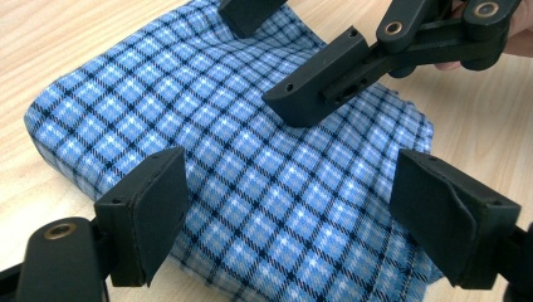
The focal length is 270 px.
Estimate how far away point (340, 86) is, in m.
0.09
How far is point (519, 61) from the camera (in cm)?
23.6
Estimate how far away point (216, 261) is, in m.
0.09
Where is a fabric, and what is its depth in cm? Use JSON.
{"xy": [291, 237], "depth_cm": 9.1}
